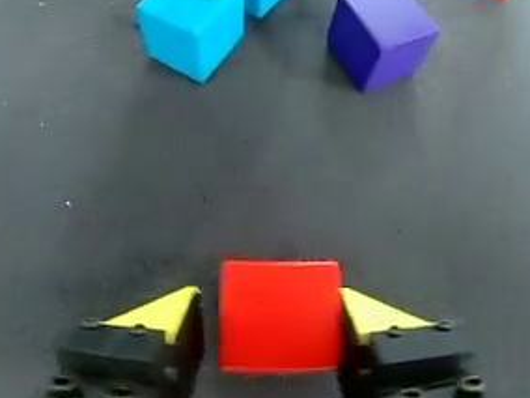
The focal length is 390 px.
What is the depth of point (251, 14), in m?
0.172
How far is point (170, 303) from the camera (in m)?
0.097
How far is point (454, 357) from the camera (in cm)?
6.4
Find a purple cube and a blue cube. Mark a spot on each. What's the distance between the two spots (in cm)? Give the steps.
Purple cube: at (383, 34), depth: about 13.4 cm
Blue cube: at (193, 28), depth: about 13.2 cm
Difference in the image plane: about 6.8 cm
Depth difference = 13.4 - 13.2 = 0.2 cm
Total distance = sqrt(difference in the image plane^2 + depth difference^2) = sqrt(6.8^2 + 0.2^2) = 6.8 cm
